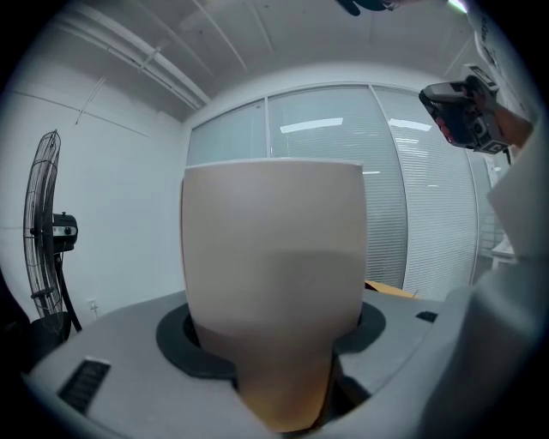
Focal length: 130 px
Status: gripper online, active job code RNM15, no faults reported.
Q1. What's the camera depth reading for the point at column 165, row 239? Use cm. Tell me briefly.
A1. I'd estimate 124.6 centimetres.

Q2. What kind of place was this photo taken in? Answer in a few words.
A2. An indoor room with white walls

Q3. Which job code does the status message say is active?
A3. The active job code is RNM15.

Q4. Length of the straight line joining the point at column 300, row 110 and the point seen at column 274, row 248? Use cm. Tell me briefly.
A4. About 150.4 centimetres.

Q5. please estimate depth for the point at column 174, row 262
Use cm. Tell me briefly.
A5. The point at column 174, row 262 sits about 130.2 centimetres away.

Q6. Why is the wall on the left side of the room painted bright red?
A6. The wall on the left isn't bright red; it is white.

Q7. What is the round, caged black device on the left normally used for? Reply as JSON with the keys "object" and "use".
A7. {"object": "fan", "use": "moving air to cool or ventilate a room"}

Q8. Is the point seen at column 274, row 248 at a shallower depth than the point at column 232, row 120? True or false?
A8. true

